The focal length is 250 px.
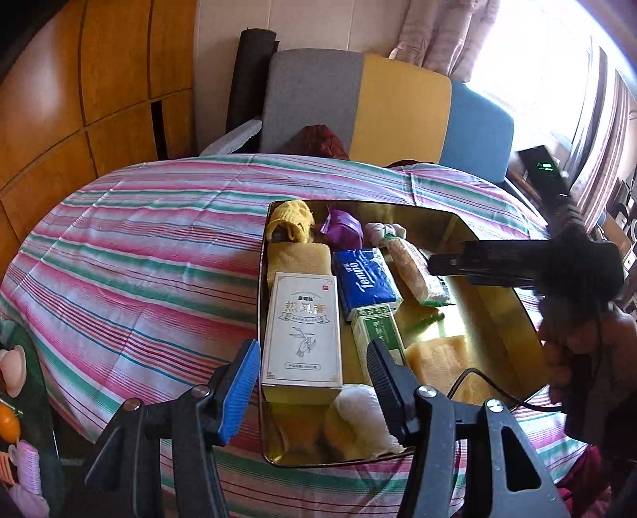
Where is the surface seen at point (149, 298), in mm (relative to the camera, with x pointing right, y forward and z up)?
(-188, 236, -24)

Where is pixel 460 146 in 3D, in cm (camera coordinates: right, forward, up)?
(62.4, 79.0, 55.7)

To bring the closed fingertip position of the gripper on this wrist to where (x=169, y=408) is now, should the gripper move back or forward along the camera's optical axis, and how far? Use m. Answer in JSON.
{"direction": "back", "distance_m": 0.064}

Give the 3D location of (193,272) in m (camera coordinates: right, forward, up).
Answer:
(-0.143, 0.269, 0.006)

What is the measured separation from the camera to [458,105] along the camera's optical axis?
694 mm

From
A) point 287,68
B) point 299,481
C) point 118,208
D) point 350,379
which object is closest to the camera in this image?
point 299,481

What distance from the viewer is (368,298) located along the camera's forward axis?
21.8 cm

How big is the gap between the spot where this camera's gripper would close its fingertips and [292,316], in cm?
4.8

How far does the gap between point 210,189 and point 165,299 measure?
0.248 m

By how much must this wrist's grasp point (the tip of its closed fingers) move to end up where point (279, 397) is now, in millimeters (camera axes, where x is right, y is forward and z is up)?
(-24, 29, -50)

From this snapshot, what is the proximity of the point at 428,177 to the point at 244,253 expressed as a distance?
17.50 inches

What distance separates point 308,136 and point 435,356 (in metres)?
0.916

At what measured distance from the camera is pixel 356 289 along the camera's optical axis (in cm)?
22.4

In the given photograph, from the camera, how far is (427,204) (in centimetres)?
43.9

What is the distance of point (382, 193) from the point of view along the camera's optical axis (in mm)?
433

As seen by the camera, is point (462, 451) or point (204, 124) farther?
point (204, 124)

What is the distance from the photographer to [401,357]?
0.178m

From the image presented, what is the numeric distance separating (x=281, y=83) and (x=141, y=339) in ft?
3.336

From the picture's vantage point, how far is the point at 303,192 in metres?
0.406

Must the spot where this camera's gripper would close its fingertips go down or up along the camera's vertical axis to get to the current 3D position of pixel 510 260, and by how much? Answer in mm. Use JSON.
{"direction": "up", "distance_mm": 45}

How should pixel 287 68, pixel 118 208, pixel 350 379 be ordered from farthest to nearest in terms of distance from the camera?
pixel 287 68 → pixel 118 208 → pixel 350 379

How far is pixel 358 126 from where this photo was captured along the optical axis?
2.703 ft

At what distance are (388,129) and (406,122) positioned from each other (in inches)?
3.27

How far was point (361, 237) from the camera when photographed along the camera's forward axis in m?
0.279

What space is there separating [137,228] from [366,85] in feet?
3.037

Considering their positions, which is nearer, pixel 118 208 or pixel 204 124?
pixel 118 208

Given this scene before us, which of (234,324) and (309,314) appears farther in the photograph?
(234,324)
